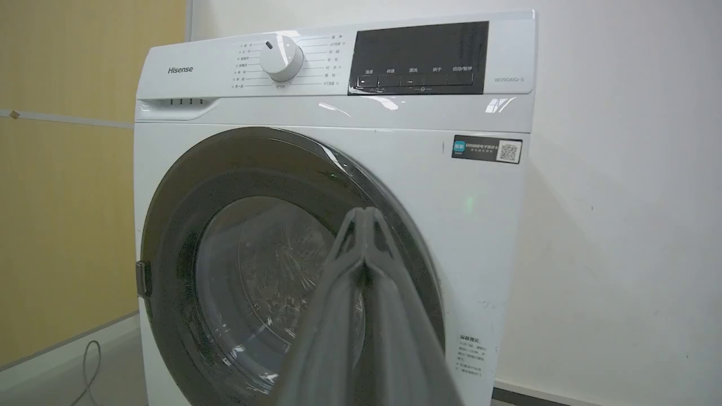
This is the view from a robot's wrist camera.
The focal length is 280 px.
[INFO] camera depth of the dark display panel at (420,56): 31.0 centimetres
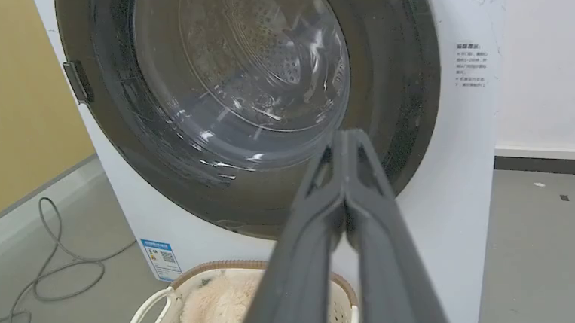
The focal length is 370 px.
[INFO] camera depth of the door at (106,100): 54.0 centimetres
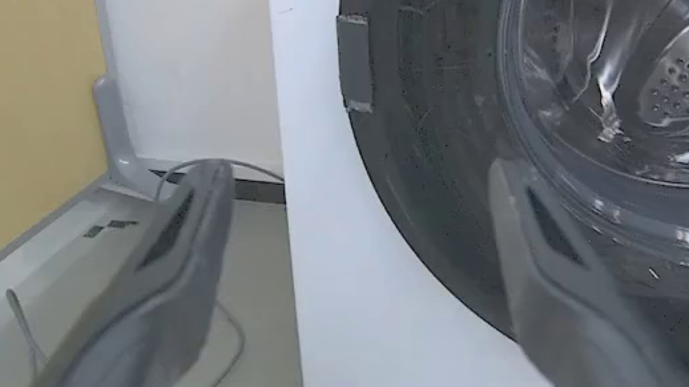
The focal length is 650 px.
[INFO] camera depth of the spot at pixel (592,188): 46.5 centimetres
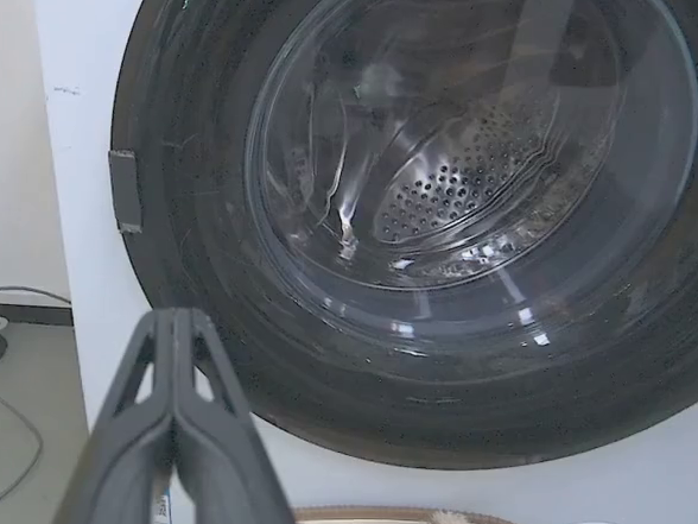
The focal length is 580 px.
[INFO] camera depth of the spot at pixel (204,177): 42.7 centimetres
